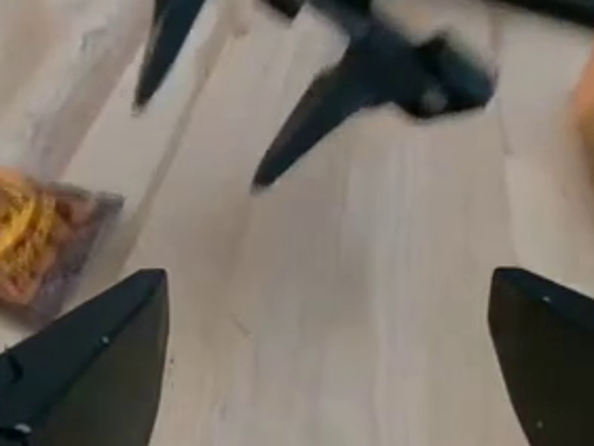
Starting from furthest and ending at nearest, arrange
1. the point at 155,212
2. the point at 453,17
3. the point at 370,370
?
the point at 453,17 → the point at 155,212 → the point at 370,370

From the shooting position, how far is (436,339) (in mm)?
318

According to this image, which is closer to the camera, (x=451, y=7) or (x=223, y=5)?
(x=223, y=5)

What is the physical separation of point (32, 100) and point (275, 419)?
0.708 ft

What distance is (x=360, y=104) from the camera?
276 millimetres

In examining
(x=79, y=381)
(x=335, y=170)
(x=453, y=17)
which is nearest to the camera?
(x=79, y=381)

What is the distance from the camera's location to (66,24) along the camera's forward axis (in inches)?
16.27

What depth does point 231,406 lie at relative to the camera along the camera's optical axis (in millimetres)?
272

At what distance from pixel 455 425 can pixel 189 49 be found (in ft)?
0.891

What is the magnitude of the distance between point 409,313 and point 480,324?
0.035 m

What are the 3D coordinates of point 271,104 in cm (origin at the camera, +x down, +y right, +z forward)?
(-7.1, -1.6, 40.7)

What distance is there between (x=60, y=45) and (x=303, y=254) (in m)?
0.200

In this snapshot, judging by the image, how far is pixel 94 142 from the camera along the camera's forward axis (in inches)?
13.77

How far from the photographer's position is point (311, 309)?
0.313m

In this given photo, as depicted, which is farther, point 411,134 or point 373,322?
point 411,134

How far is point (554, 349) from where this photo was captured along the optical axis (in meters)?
0.090

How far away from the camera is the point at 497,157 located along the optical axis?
0.424m

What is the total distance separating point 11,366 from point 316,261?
265 mm

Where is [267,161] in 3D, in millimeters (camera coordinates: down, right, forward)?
(-25, -12, 273)

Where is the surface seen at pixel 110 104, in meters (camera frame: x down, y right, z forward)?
(-0.066, -0.104, 0.373)

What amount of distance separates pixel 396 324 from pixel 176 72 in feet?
0.659

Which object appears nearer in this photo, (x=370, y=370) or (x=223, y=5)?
(x=370, y=370)

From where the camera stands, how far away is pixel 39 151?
1.106ft
